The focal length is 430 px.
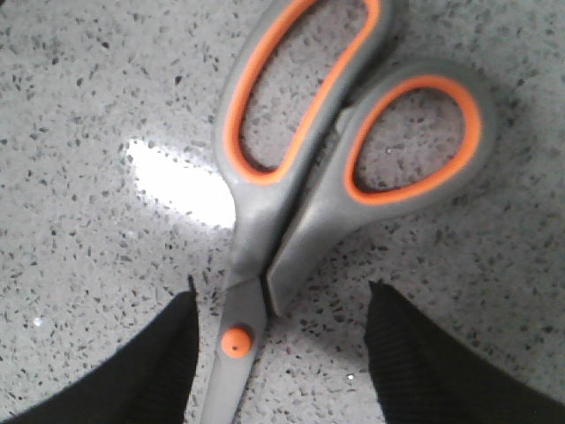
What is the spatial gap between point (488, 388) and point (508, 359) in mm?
85

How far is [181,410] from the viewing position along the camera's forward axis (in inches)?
3.72

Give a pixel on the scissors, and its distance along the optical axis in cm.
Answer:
[257, 256], 13.4 cm

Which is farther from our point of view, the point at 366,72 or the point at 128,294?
the point at 128,294

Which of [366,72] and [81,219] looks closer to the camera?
[366,72]

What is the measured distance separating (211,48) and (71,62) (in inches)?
1.81

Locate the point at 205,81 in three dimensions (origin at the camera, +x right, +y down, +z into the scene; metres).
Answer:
(-0.025, -0.038, 0.135)

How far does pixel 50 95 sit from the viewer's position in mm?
141

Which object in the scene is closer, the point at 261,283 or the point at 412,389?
the point at 412,389

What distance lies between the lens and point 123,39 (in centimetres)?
13.6

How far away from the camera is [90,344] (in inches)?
6.01

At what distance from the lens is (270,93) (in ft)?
0.43

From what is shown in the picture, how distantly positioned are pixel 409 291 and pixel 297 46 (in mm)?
84

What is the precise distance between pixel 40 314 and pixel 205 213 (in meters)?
0.07

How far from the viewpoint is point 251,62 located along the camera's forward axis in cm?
12.4

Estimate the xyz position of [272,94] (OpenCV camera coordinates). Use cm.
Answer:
(-0.4, -3.3, 13.2)

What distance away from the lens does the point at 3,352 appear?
0.513 ft

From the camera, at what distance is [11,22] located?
0.14 meters
